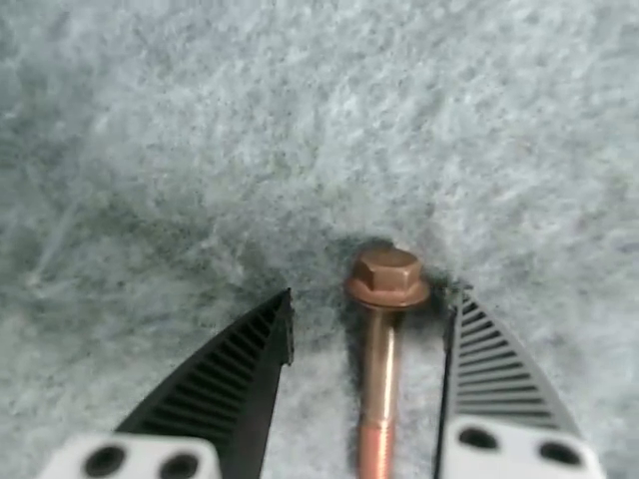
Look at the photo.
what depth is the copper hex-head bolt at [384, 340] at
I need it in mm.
115 millimeters
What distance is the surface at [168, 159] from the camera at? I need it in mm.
112 millimeters
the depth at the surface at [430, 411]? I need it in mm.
125 millimeters
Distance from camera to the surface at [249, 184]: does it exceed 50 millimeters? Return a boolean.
True
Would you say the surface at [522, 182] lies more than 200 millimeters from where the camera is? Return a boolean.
False
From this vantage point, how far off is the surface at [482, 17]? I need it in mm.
101 millimeters
